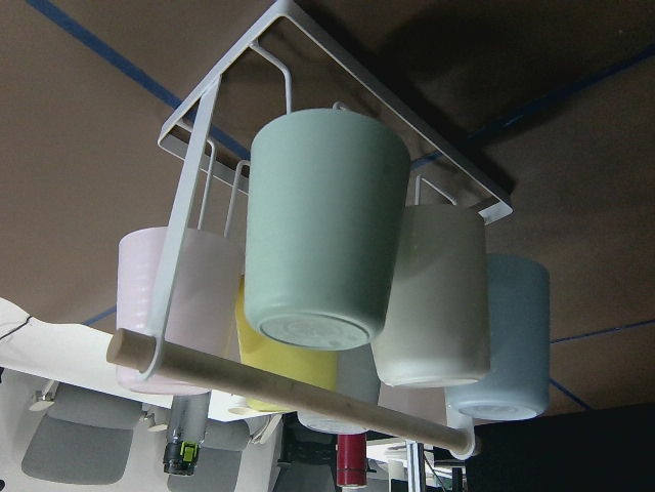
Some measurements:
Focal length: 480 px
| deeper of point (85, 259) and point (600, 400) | Point (600, 400). |
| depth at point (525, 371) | 26.1 cm. |
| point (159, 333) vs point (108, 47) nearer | Point (159, 333). |
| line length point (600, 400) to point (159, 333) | 88.3 cm. |
